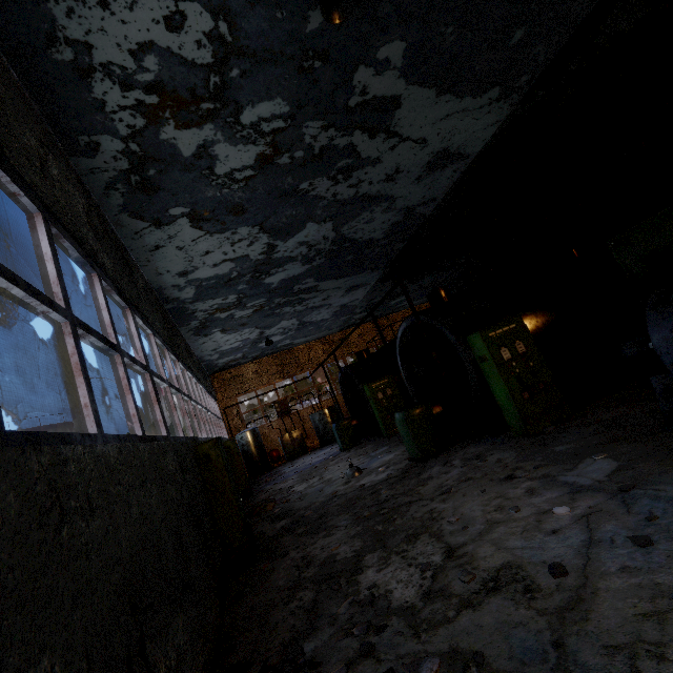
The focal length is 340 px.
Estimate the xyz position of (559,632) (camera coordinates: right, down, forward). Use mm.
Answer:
(1667, 2208, 2510)

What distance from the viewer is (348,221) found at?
32.5 feet

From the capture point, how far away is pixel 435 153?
27.5 feet

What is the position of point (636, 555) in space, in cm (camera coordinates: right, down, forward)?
(260, 190, 292)

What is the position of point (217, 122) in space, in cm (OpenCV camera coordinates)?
(-188, -337, 530)

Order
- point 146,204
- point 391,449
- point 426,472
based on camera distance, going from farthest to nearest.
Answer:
1. point 391,449
2. point 426,472
3. point 146,204

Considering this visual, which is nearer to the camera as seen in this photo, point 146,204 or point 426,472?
point 146,204

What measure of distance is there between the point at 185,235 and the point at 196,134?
270 cm

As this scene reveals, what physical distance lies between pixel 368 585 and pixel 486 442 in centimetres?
503

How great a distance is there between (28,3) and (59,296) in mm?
2961

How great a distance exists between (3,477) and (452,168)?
10.6 m

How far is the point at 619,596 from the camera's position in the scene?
260cm

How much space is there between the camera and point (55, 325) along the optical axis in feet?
9.95

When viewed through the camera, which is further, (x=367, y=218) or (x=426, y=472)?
(x=367, y=218)

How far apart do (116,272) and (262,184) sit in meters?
3.35

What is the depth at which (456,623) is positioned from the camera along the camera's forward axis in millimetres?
2994

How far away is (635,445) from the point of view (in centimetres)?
487

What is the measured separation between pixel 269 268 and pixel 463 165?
6417 millimetres

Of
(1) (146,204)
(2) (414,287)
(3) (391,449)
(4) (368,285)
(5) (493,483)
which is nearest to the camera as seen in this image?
(5) (493,483)

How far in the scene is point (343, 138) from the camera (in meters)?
6.68

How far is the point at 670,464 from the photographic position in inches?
160

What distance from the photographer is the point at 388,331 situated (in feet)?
85.2
